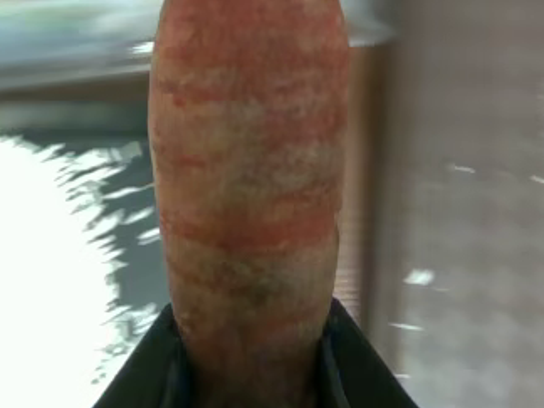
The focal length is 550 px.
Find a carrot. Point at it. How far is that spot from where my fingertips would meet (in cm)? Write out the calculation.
Where the fingertips would meet: at (238, 328), depth ≈ 9.5 cm
Carrot: at (249, 64), depth ≈ 6.8 cm
Ahead = object depth - fingertip depth = 6.8 - 9.5 = -2.7 cm
Right of the fingertips ≈ 0.2 cm
Down from the fingertips ≈ -4.3 cm
Distance = √(ahead² + right² + down²) = √((-2.7)² + 0.2² + (-4.3)²) = 5.1 cm
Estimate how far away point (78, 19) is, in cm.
21.4
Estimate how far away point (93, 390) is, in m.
0.206
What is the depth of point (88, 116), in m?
0.213
